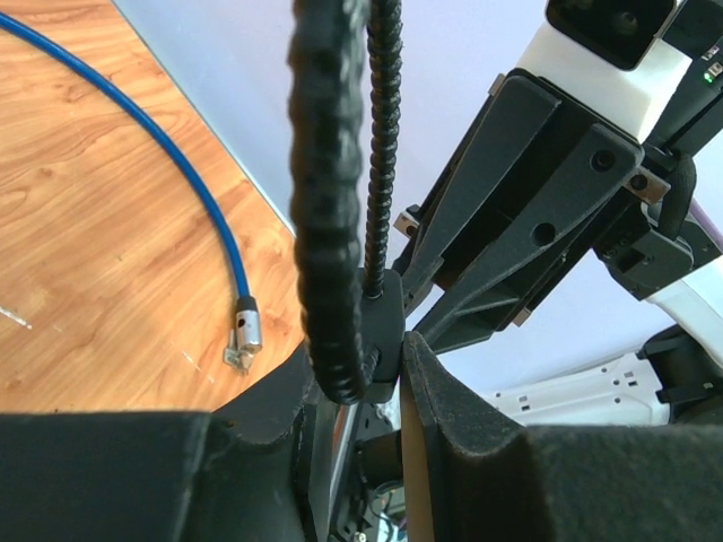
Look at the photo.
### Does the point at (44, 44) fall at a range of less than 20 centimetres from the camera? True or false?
false

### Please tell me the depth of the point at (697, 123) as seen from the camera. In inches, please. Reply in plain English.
The camera sees the point at (697, 123) at a depth of 9.3 inches.

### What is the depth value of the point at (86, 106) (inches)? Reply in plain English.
From the viewpoint of this photo, the point at (86, 106) is 18.7 inches away.

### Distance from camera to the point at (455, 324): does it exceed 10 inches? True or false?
false

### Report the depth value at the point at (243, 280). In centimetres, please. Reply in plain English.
From where the picture was taken, the point at (243, 280) is about 54.1 centimetres away.

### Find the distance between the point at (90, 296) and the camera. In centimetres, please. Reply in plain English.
The point at (90, 296) is at a depth of 38.8 centimetres.

